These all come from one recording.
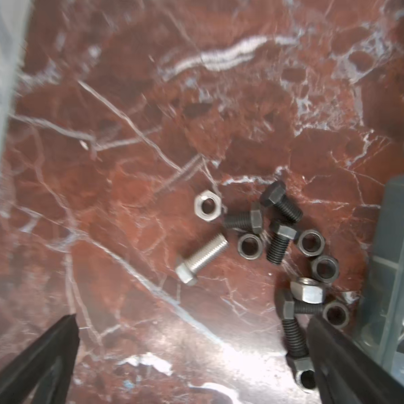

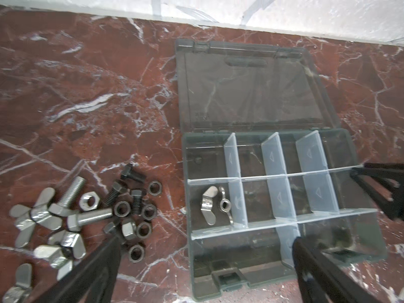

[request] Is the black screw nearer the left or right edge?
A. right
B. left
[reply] B
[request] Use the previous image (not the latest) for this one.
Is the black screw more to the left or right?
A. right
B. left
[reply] A
